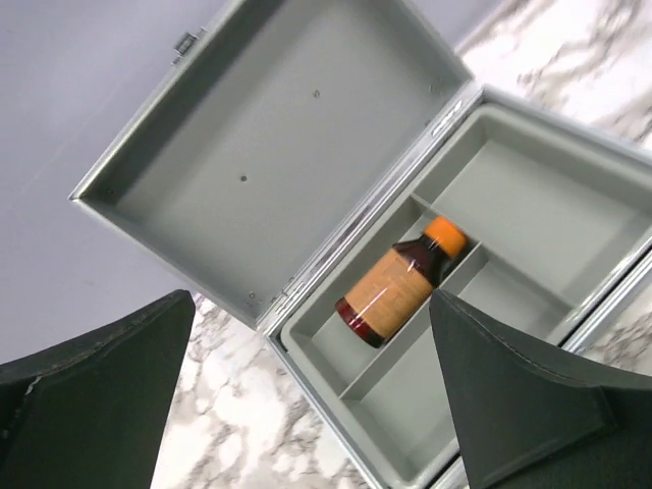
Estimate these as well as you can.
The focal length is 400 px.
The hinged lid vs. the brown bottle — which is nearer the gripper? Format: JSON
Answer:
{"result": "brown bottle"}
